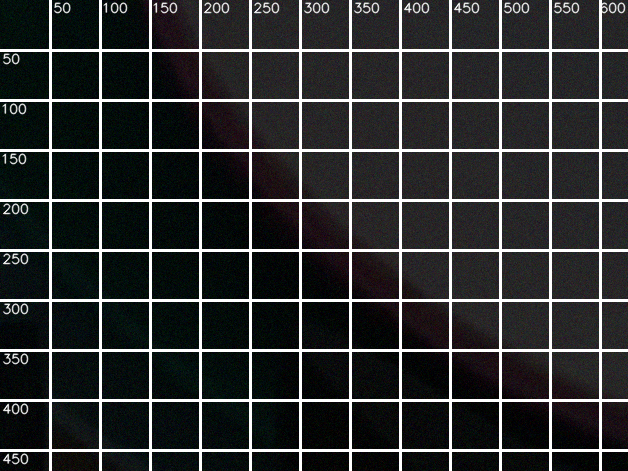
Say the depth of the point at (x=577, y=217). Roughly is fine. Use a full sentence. The z-distance from the camera to the point at (x=577, y=217) is 20 cm.
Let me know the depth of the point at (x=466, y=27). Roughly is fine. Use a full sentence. Along the camera's viewing axis, the point at (x=466, y=27) is 21 cm out.
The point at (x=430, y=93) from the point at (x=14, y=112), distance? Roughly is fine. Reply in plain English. Straight-line distance, the point at (x=430, y=93) to the point at (x=14, y=112): 7 cm.
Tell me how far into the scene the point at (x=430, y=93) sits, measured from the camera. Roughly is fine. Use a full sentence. From the lens, the point at (x=430, y=93) is about 20 cm away.
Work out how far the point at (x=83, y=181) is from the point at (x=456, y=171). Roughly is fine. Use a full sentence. Between the point at (x=83, y=181) and the point at (x=456, y=171), the distance is 6 cm.
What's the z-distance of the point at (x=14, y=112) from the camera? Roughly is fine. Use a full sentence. Seen from the camera, the point at (x=14, y=112) lies at a depth of 16 cm.
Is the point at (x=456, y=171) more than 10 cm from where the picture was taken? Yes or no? yes
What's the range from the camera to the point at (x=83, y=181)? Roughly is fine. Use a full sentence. In camera coordinates, the point at (x=83, y=181) has a depth of 17 cm.
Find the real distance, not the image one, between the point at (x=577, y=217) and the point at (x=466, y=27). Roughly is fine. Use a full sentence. Going straight from the point at (x=577, y=217) to the point at (x=466, y=27) covers 4 cm.
